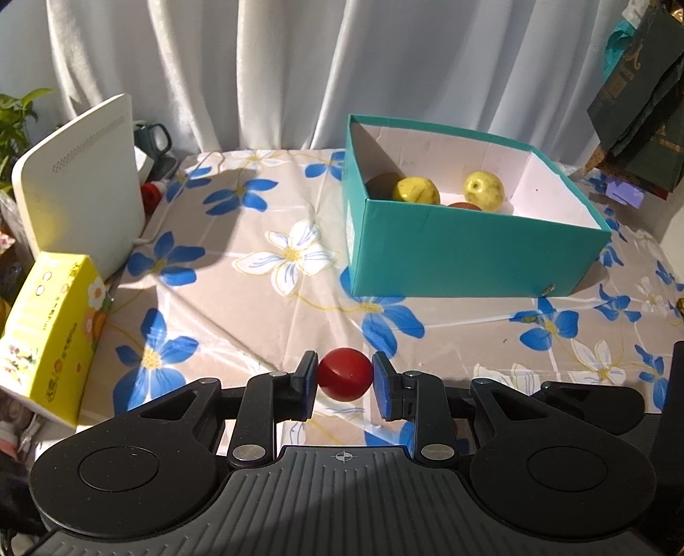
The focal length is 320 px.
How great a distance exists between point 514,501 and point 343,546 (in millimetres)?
32

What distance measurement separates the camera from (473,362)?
26.8 centimetres

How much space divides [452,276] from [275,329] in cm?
17.1

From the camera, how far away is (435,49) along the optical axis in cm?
41.2

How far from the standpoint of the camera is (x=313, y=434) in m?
0.22

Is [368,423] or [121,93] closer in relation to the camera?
[368,423]

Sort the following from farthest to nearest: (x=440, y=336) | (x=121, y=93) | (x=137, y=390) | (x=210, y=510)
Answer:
1. (x=121, y=93)
2. (x=440, y=336)
3. (x=137, y=390)
4. (x=210, y=510)

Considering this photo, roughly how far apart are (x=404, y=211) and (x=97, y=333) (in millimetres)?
305

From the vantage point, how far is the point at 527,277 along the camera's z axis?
0.30 metres

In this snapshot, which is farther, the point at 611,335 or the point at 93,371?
the point at 611,335

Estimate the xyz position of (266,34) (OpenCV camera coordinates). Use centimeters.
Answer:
(-10.6, -34.9, 34.1)

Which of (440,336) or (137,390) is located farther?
(440,336)

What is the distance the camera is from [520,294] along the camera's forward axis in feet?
1.05

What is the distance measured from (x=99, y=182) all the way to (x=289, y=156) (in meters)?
0.31

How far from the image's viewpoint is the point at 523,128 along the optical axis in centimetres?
53.2

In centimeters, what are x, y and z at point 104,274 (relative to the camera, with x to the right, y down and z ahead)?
(-27.5, -0.9, 29.5)

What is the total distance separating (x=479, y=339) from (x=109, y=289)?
396 millimetres

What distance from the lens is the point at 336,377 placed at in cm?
12.9

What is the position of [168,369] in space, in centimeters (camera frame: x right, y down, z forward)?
(-14.9, 7.5, 23.9)

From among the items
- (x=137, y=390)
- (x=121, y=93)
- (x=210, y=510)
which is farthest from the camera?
(x=121, y=93)

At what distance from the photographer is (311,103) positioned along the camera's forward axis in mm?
455

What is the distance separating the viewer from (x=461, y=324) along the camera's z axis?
0.972 feet

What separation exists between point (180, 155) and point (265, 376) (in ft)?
1.79
